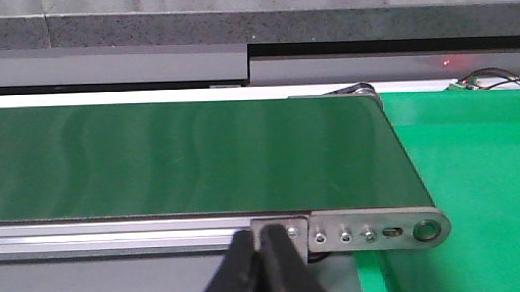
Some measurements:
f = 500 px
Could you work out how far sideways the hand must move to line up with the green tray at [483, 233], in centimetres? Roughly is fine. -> 16 right
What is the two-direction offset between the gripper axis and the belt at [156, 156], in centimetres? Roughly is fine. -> 7 left, 7 down
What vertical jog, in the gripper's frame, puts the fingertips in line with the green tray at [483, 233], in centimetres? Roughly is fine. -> 13 down
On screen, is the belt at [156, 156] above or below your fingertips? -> above
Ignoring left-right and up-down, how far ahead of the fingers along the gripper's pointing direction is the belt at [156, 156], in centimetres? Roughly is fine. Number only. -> 22
